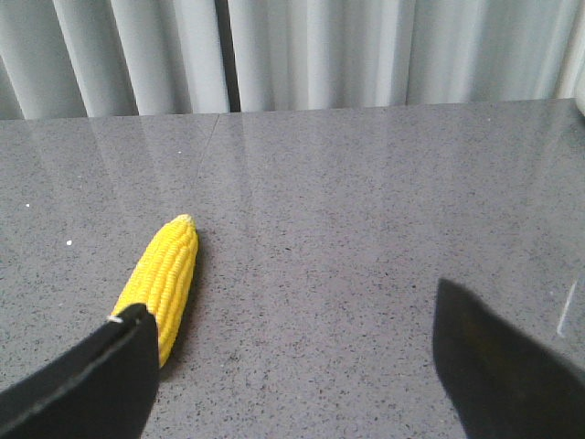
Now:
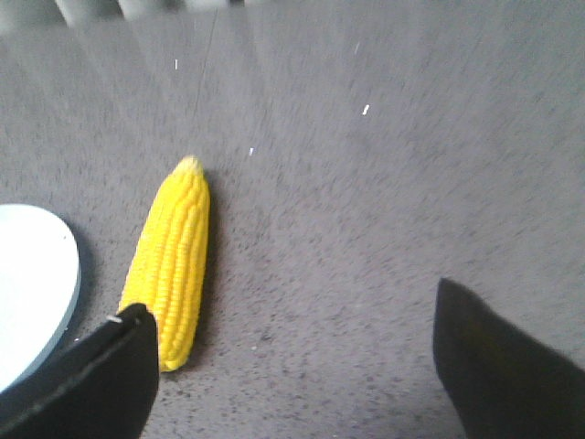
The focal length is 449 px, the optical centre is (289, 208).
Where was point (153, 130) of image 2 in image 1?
[153, 198]
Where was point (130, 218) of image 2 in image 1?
[124, 262]
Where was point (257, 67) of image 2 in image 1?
[247, 159]
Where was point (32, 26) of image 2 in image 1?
[59, 118]
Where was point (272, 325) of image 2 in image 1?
[240, 348]
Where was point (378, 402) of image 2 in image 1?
[326, 409]
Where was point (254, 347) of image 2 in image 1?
[222, 364]
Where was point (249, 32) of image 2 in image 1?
[243, 135]
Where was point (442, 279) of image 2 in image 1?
[388, 318]
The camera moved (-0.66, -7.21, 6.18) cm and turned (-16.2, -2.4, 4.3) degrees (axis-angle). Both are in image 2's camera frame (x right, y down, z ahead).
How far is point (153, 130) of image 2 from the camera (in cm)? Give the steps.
Same point in image 1: (153, 198)
Lens distortion: small
With the camera's turn undone = (153, 198) rotated by (16.2, 2.4, -4.3) degrees = (163, 78)
Shift in y = 78 - 130 = -52 px
Pixels from centre = 78 - 208 = -130 px
Depth = (focal length * move down - pixels from centre * move ahead) / shift = (449 * (-7.21) - (-130) * 6.18) / (-52) = (-3237.29 - (-803.4)) / (-52) = -2433.89 / (-52) = 46.8 cm
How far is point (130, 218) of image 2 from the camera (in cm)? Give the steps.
Same point in image 1: (124, 262)
Lens distortion: small
With the camera's turn undone = (124, 262) rotated by (16.2, 2.4, -4.3) degrees = (144, 146)
Shift in y = 146 - 218 = -72 px
Pixels from centre = 146 - 208 = -62 px
Depth = (focal length * move down - pixels from centre * move ahead) / shift = (449 * (-7.21) - (-62) * 6.18) / (-72) = (-3237.29 - (-383.16)) / (-72) = -2854.13 / (-72) = 39.6 cm
